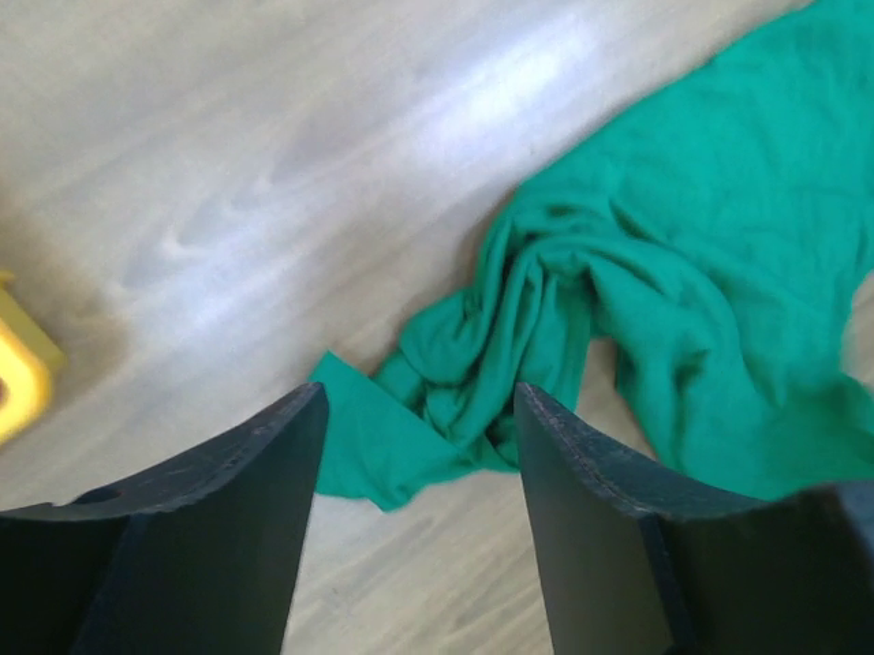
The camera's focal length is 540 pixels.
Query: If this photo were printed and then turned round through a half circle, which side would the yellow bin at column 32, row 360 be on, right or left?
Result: right
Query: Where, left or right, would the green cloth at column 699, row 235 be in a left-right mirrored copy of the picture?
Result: left
